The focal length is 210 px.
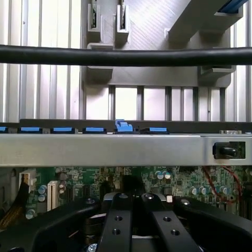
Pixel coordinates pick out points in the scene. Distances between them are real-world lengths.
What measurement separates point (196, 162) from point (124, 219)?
2.01 inches

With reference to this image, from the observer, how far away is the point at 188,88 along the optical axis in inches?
11.70

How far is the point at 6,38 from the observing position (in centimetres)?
26.6

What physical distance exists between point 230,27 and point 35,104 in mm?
291

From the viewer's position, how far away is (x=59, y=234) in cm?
8.9

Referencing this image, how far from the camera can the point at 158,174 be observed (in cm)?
25.7

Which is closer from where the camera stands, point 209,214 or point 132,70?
point 209,214

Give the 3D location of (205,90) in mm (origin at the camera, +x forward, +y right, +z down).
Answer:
(301, 113, -51)

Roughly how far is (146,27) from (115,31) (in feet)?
0.150

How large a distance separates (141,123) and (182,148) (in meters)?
0.158

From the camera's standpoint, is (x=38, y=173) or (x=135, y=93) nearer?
(x=38, y=173)

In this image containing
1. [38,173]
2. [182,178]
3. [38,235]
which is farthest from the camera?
[182,178]

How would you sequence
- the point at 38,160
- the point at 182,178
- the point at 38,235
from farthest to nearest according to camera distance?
the point at 182,178
the point at 38,160
the point at 38,235

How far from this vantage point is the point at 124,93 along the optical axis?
284mm

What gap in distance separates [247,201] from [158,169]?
125 millimetres

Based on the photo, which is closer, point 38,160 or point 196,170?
point 38,160

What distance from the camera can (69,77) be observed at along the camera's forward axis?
0.903 ft

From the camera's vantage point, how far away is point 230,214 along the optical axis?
0.315 ft

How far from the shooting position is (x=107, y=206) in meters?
0.112

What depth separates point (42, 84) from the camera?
0.884 feet

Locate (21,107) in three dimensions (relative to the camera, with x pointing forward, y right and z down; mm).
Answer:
(264, -137, -24)

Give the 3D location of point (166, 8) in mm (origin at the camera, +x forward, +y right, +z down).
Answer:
(289, 56, -164)

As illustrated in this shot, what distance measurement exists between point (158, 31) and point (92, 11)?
0.093 metres
